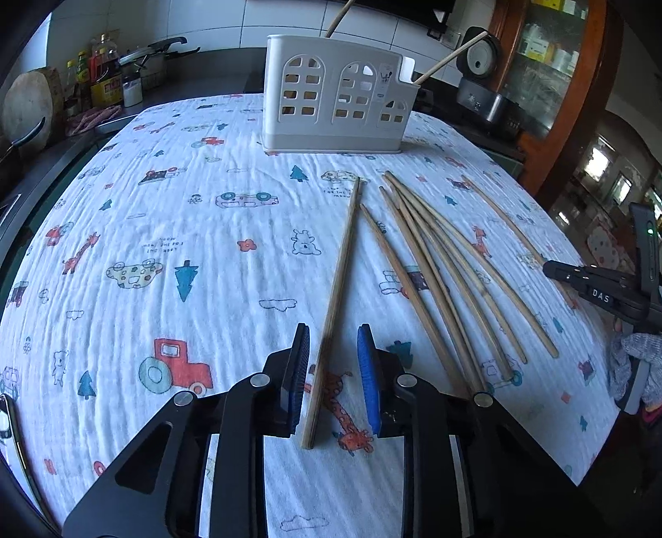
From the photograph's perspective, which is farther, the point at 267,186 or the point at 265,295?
the point at 267,186

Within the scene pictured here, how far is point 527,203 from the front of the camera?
1.168ft

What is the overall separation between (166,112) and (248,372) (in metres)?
0.535

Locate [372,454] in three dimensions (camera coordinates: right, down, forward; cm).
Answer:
(2.0, 9.4, 10.3)

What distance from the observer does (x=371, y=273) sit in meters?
0.180

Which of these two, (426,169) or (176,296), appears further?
(426,169)

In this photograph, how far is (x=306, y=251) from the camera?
18.3 cm

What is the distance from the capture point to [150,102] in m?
0.475

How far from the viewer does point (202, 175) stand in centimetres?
22.9

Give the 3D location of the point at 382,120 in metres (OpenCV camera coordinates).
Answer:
(0.062, -0.188, 0.285)

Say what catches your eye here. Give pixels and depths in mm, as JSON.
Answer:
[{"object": "white utensil holder", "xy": [335, 93], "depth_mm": 238}]

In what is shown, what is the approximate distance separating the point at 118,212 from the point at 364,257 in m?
0.235

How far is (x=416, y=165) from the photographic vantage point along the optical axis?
0.321m

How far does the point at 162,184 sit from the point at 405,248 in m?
0.247

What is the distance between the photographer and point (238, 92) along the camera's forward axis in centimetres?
52.7

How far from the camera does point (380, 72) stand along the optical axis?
22.7 centimetres

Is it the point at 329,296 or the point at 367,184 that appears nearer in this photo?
the point at 329,296

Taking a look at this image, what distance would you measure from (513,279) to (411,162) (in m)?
0.208
